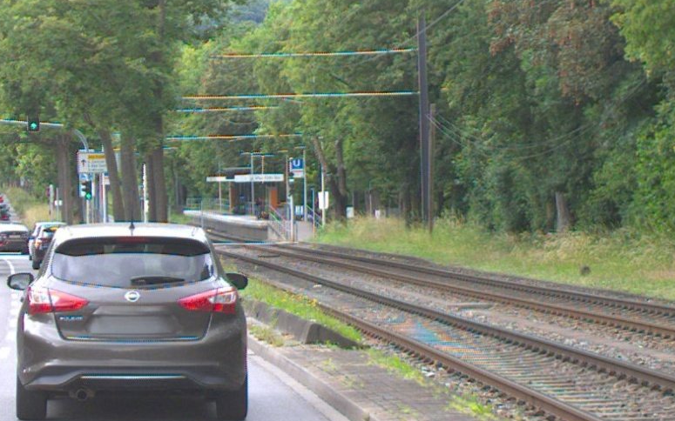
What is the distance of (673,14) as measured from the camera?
2422 inches

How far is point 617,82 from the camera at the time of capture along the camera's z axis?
72552 millimetres

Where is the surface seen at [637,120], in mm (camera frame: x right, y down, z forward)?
(7641, -2276, 76704)

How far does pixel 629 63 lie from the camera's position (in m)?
72.7

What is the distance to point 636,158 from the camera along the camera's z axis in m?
74.7

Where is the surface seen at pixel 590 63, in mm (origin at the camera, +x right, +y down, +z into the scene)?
(6166, -3543, 73191)

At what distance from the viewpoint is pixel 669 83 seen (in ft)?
237

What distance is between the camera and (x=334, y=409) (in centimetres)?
2425

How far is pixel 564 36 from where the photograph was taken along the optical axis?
7607cm

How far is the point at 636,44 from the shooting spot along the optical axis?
7290cm

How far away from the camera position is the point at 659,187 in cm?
7464
